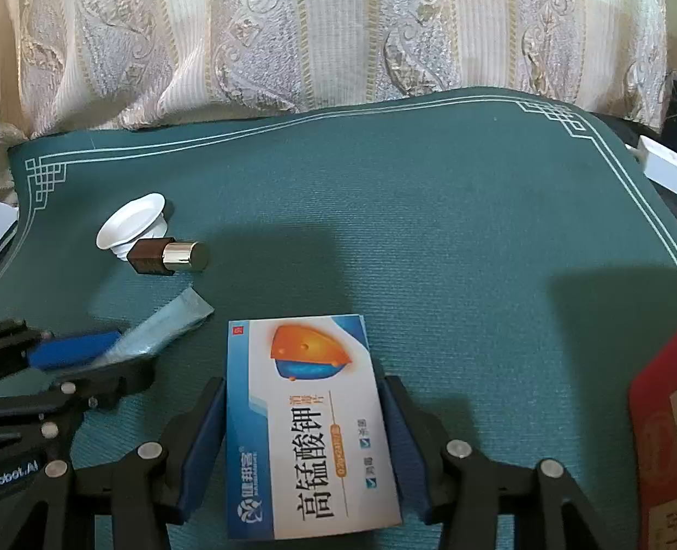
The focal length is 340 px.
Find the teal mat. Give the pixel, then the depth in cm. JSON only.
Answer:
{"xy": [419, 211], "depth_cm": 19.8}

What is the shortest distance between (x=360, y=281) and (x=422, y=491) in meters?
0.11

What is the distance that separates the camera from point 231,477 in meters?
0.09

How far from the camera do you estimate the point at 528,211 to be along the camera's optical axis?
0.18 meters

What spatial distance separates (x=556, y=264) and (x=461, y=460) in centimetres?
13.1

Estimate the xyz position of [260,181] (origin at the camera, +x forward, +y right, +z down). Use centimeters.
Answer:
(25.7, -6.1, -7.6)

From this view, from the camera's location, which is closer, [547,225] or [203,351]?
[203,351]

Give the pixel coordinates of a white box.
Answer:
(676, 172)

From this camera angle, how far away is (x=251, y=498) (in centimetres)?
8.1

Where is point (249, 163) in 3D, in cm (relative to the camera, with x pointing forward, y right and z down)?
(28.5, -7.8, -10.3)

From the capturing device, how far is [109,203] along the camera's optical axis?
30.6cm

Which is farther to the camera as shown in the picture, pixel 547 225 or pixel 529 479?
pixel 547 225

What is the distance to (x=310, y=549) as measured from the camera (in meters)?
0.09

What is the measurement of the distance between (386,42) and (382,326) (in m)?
0.28

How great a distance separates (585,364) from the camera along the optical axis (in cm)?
11.5

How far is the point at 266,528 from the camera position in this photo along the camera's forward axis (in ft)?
0.24

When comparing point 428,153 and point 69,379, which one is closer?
point 69,379

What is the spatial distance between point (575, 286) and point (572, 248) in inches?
1.15

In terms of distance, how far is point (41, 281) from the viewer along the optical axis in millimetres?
239
